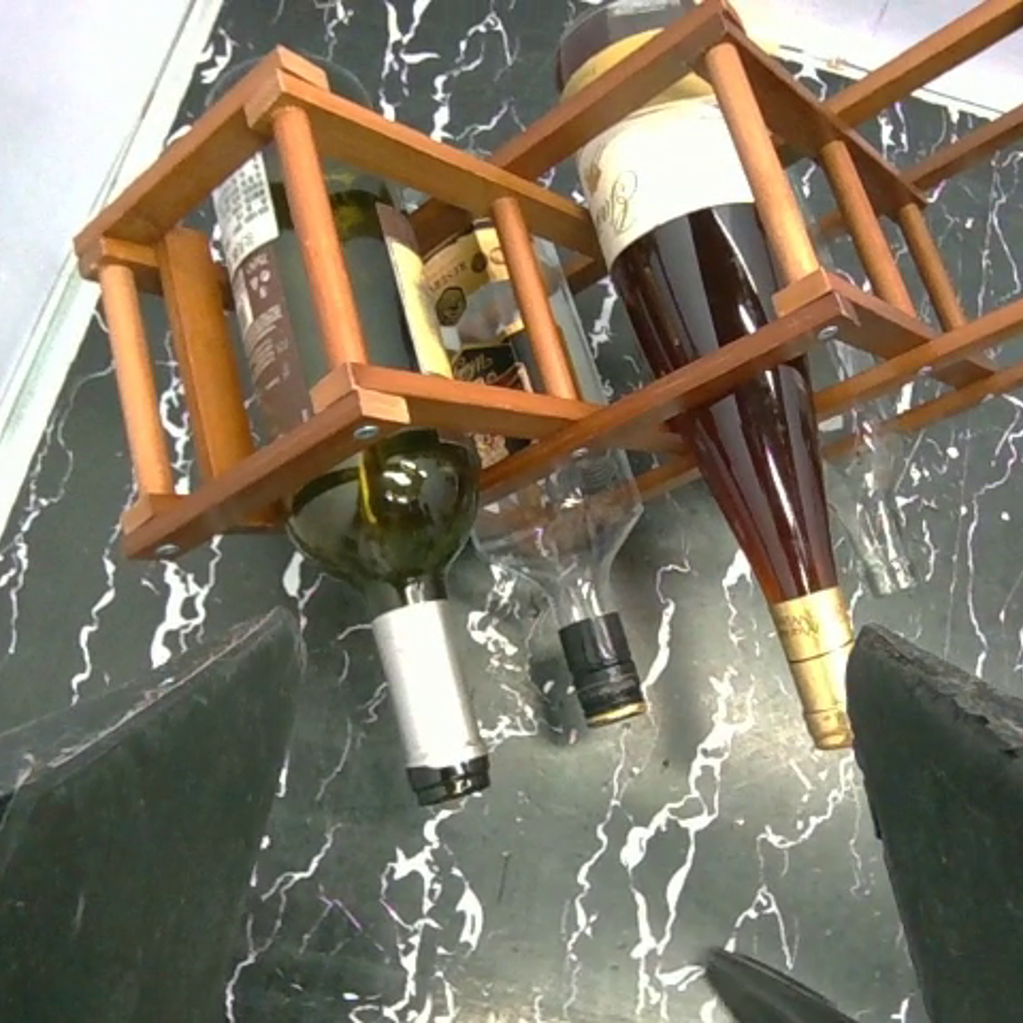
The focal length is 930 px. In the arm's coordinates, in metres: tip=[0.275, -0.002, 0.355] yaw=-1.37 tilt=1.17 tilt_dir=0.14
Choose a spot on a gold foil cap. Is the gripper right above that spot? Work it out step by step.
Gold foil cap: pixel (815, 629)
Spot straight below the gripper: (476, 743)
Offset right in the image ≈ 0.107 m
Offset up in the image ≈ 0.029 m
Image right, in the arm's axes = (cos(yaw), sin(yaw)) = (cos(-1.37), sin(-1.37)) = (0.199, -0.980)
Image up, in the arm's axes = (-sin(yaw), cos(yaw)) = (0.980, 0.199)
Move = offset right × image right + offset up × image up = 0.107 × (0.199, -0.980) + 0.029 × (0.980, 0.199) = (0.050, -0.099) m
Target = tip + move = (0.275, -0.002) + (0.050, -0.099) = (0.325, -0.101) m
Length of the move = √(0.050² + (-0.099)²) = 0.111 m
Lined up (within 0.02 m)? 0.111 ≥ 0.02, so no
